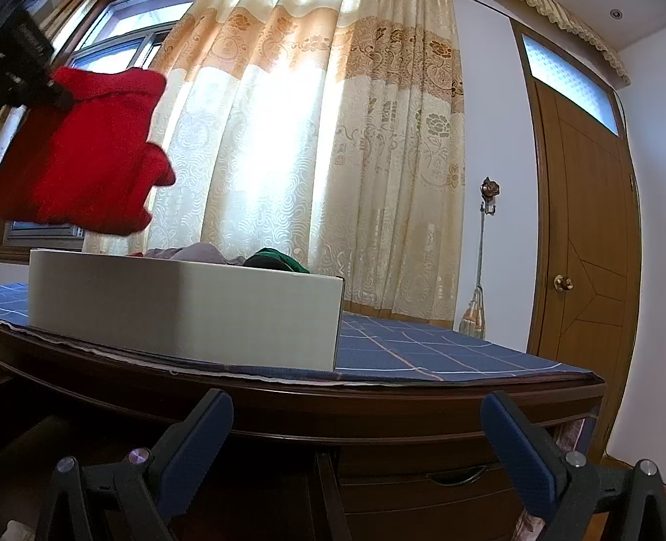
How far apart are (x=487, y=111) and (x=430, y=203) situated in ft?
1.695

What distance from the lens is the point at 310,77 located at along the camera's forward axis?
77.3 centimetres

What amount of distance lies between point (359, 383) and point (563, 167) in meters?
1.291

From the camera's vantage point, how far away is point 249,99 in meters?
0.755

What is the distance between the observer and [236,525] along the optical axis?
0.639 ft

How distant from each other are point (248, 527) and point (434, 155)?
2.951ft

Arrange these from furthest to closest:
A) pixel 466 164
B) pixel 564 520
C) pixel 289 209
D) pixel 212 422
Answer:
pixel 466 164 > pixel 289 209 > pixel 212 422 > pixel 564 520

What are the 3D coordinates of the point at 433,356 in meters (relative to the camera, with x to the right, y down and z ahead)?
(0.133, 0.113, 0.373)

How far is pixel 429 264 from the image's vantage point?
81.5cm

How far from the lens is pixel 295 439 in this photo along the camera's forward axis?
222mm

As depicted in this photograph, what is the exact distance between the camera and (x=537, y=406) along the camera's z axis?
0.245m

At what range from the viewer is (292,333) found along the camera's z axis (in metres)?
0.249

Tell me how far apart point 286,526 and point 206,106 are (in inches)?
38.23

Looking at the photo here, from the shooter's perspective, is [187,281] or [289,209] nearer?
[187,281]

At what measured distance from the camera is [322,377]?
0.772 feet

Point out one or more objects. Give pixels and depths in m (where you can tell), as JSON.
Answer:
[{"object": "dark wooden desk", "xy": [401, 409], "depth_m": 0.225}, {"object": "open drawer", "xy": [32, 438]}, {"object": "white box", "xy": [180, 315], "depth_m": 0.236}]

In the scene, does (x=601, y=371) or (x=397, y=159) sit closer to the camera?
(x=397, y=159)

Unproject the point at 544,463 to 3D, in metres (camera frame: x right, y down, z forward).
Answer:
(0.054, 0.048, 0.051)
